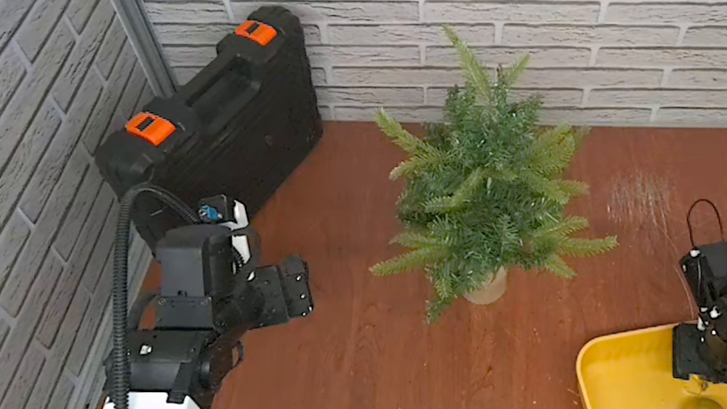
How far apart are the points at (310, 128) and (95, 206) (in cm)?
35.6
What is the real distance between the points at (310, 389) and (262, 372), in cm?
8.2
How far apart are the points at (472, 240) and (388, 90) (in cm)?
50.5
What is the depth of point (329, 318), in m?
0.982
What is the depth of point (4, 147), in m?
0.778
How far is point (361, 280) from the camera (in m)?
1.018
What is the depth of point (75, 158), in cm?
92.2
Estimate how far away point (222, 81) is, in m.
0.927
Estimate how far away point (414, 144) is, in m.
0.802
